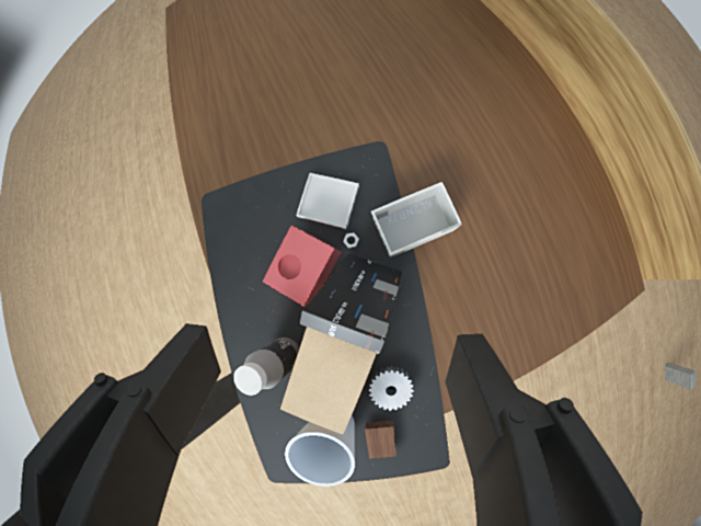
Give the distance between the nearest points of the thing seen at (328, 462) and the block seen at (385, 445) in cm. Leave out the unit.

1.4

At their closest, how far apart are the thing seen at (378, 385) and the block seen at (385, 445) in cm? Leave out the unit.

2.5

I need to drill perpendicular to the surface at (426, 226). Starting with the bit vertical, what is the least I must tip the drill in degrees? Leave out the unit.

0

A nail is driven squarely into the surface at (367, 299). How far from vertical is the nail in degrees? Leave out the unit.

66

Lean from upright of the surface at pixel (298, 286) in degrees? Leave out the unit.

90

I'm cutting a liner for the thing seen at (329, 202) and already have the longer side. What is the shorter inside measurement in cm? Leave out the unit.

5.4

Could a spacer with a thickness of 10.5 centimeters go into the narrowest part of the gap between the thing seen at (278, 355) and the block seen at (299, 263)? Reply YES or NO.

NO

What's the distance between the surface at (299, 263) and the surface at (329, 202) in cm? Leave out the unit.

9.1

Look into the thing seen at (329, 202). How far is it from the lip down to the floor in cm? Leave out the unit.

0.8

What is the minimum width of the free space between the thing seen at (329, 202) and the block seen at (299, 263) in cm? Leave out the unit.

1.6

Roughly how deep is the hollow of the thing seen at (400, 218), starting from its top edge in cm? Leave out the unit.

4.4

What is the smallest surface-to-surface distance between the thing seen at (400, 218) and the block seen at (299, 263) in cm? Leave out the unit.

5.1

